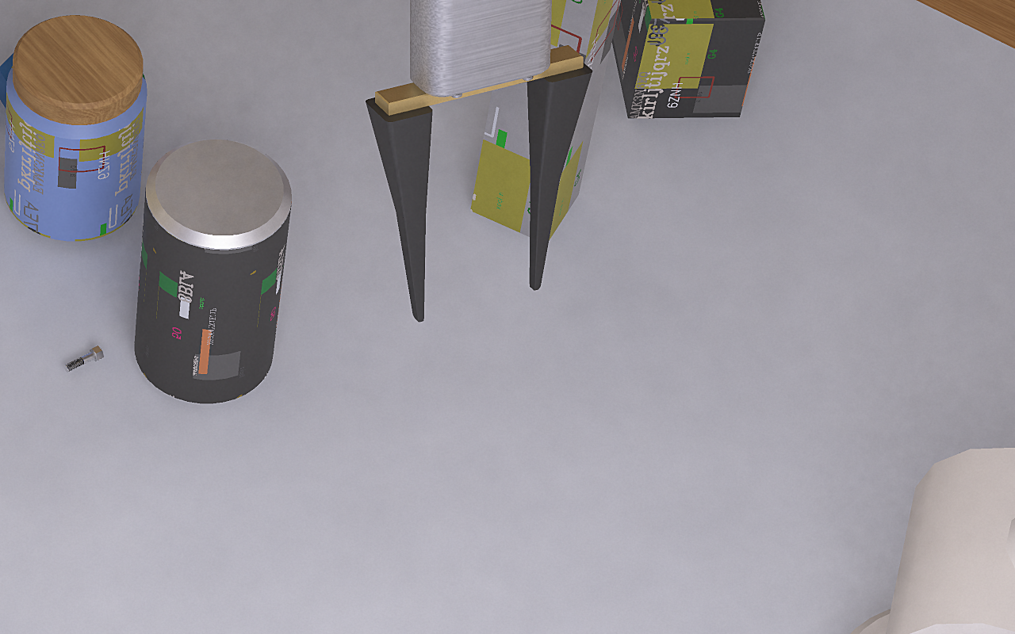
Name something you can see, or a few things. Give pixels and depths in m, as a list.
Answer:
- jar (74, 128): 1.625 m

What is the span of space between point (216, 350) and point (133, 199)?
0.12m

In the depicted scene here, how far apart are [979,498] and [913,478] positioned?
0.663 ft

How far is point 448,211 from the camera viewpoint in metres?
1.73

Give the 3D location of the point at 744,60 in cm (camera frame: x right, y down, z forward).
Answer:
(12.1, -13.1, 176.6)

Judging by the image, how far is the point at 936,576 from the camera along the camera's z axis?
4.730 feet

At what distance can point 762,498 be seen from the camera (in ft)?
5.39

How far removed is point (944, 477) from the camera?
148.3cm

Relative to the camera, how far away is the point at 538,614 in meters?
1.58

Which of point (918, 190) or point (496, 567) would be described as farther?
point (918, 190)

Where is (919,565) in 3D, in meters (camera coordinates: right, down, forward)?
(0.173, 0.104, 1.456)

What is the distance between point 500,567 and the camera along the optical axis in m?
1.60

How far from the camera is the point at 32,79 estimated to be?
161.9cm

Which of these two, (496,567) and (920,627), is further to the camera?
(496,567)

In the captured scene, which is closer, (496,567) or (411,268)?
(411,268)

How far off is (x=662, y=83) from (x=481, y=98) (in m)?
0.09

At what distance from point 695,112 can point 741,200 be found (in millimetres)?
58

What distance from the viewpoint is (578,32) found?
5.295 feet
